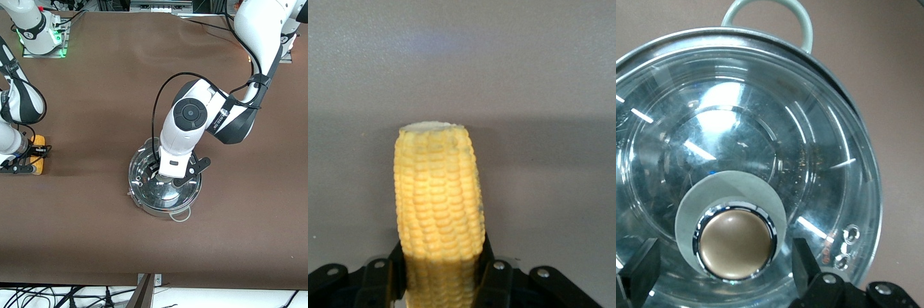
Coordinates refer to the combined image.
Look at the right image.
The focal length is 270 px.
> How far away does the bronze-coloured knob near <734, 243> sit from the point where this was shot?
about 0.134 m
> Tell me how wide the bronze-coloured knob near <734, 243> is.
about 0.039 m
